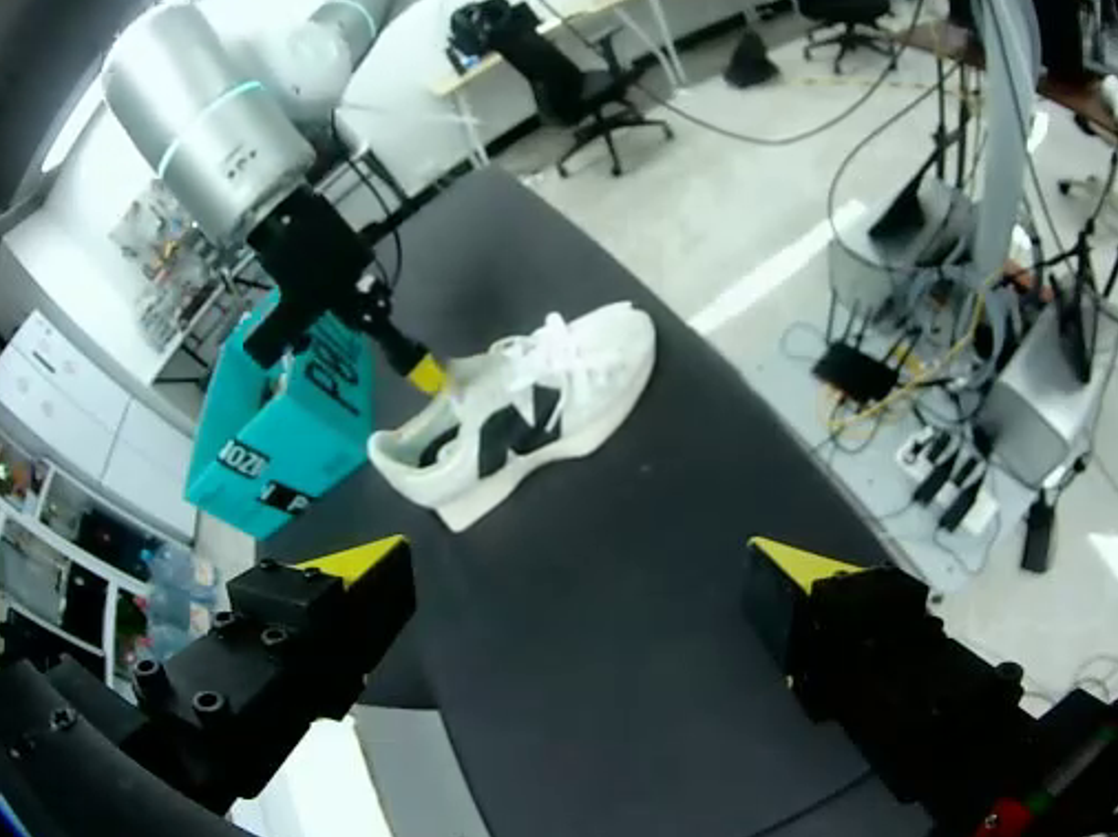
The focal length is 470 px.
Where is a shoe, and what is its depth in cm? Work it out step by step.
Pixel: (526, 405)
Edge pixels: (393, 484), (652, 329)
Span in the image = √((652 − 393)² + (484 − 329)²) = 302 px
Actual span ≈ 27.4 cm
Distance = focal length × actual span / span in the image = 470 × 27.4 / 302 = 42.6 cm
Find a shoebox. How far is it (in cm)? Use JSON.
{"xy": [281, 433], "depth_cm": 48.4}
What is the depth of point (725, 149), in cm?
200.1
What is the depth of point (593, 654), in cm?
31.6
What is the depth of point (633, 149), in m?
2.346
